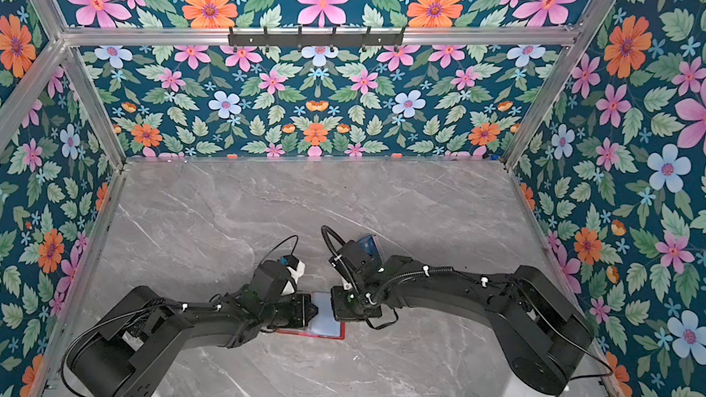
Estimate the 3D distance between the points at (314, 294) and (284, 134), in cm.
49.0
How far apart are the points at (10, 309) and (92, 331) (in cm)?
48.9
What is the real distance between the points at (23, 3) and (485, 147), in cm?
123.8
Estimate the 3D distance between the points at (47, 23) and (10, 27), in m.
0.105
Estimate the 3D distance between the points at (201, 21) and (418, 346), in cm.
86.8
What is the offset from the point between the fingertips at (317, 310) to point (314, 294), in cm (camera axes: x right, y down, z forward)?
-0.3, -2.7, 3.3
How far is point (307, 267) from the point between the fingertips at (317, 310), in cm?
12.8
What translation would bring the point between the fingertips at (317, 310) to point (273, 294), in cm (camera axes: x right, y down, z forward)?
-8.8, -7.9, -18.1
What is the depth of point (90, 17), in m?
0.929
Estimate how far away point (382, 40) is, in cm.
93.3
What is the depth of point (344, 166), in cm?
122.3
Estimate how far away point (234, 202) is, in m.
1.140
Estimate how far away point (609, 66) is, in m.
0.883
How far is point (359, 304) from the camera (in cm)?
77.9
